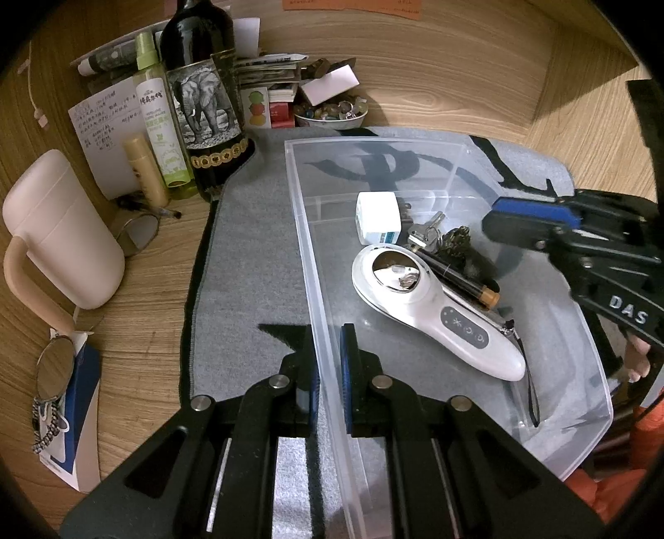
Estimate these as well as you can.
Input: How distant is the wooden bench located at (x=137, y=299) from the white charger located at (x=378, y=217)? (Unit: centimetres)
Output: 22.9 cm
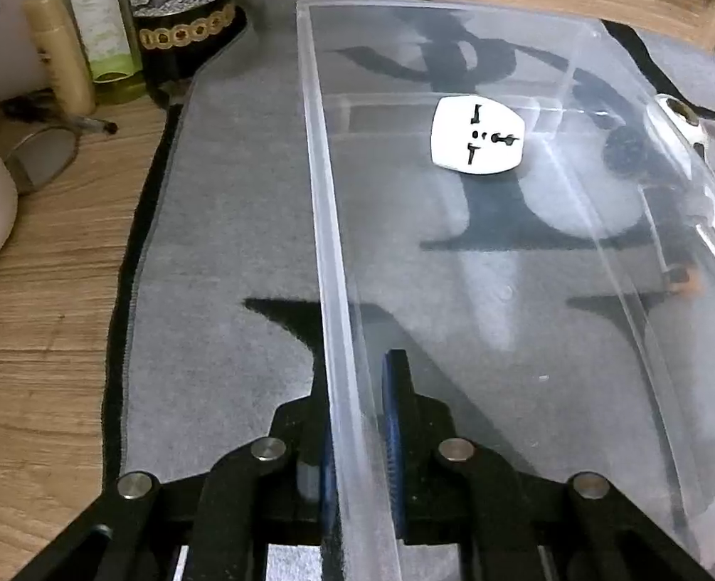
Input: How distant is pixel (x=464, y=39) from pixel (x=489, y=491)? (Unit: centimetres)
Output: 20.5 cm
